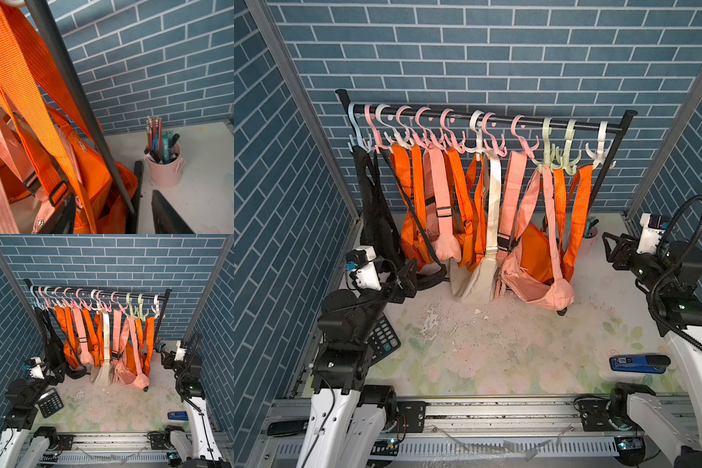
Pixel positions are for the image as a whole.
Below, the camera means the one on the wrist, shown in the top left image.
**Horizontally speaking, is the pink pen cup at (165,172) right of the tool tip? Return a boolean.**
true

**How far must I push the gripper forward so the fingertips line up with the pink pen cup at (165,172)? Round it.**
19 centimeters

